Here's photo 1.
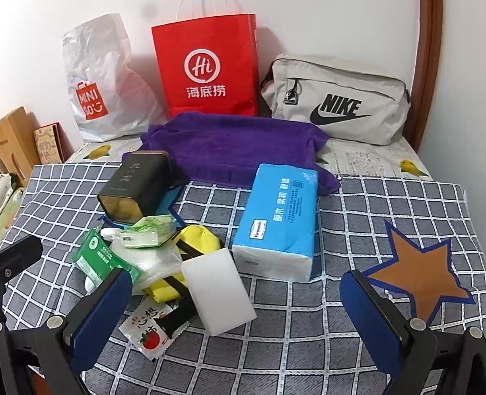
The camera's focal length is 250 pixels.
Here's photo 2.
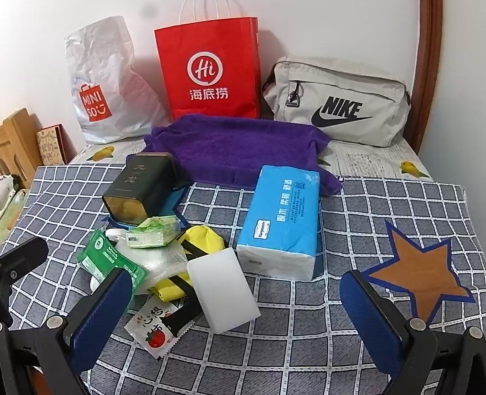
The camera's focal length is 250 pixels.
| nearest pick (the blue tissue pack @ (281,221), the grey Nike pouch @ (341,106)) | the blue tissue pack |
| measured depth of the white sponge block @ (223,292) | 0.23 m |
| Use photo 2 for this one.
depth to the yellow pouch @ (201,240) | 0.30 m |
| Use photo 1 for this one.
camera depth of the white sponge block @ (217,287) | 0.23 m |
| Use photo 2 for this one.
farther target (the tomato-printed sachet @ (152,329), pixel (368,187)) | pixel (368,187) |
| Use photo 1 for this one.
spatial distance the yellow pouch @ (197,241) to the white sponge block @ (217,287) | 0.08 m |
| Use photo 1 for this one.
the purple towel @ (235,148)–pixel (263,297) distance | 0.32 m |
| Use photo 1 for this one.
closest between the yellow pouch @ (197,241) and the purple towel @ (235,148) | the yellow pouch |
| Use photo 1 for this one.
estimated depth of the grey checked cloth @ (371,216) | 0.34 m |
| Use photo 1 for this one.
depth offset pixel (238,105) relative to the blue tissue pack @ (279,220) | 0.28 m |
